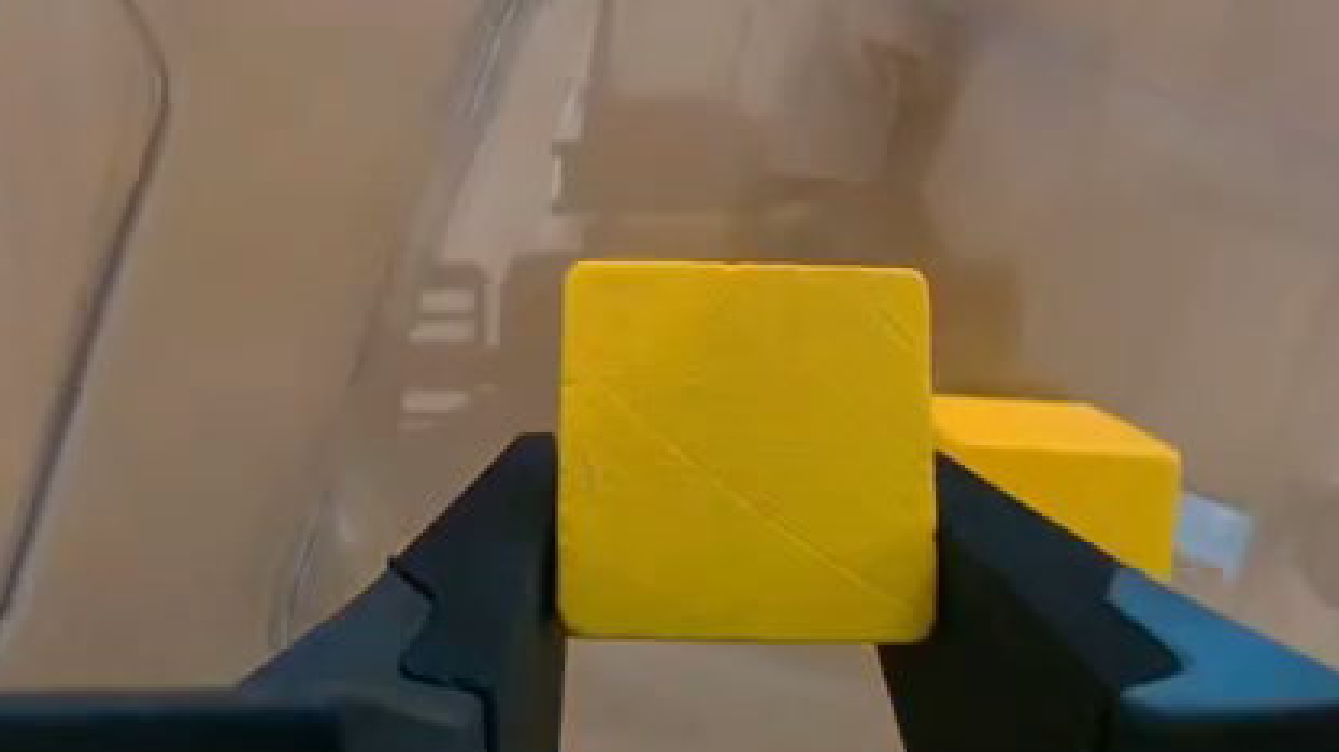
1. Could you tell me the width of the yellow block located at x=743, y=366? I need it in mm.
31mm.
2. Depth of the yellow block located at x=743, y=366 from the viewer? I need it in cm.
9.0cm.
